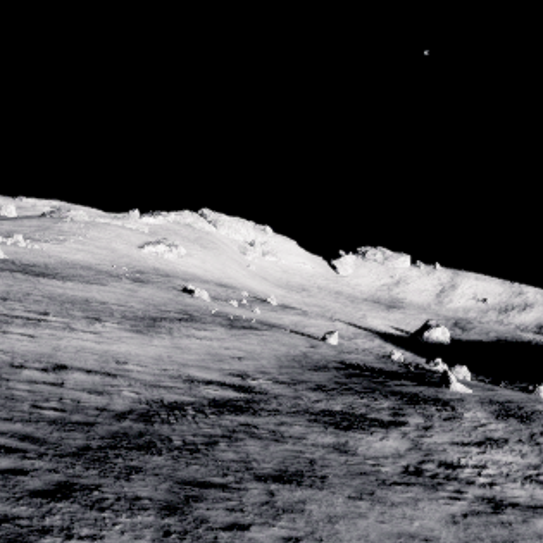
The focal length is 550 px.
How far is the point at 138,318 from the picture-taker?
36.8m

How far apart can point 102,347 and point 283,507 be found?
16.6 m

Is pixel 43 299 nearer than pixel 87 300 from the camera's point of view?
Yes

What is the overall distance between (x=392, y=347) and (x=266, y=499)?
60091 millimetres

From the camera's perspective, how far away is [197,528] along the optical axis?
28.2ft

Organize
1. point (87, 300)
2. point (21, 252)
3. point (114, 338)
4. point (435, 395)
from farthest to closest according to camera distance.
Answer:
point (21, 252)
point (87, 300)
point (435, 395)
point (114, 338)

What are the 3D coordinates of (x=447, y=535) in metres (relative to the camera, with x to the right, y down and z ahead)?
(3.68, 5.64, 11.60)

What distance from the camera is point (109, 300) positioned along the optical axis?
42.9m

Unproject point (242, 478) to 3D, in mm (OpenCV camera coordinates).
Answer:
(-664, 4691, 11889)

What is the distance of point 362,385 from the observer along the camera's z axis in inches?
1197

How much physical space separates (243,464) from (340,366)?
24.7 metres

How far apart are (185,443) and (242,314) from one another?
4839cm

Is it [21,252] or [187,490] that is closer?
[187,490]

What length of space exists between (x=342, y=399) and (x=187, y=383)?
25.8ft

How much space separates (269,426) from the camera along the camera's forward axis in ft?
58.2

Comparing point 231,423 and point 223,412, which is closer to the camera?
point 231,423

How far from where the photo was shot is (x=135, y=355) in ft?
81.8

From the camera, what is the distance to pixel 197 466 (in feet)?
39.2

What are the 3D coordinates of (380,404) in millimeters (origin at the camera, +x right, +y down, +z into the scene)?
(4932, 6335, 25918)

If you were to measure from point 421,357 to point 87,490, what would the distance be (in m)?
60.9

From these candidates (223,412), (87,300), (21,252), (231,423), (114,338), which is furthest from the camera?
(21,252)

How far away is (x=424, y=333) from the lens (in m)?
72.4

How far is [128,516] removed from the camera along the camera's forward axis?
8384 millimetres
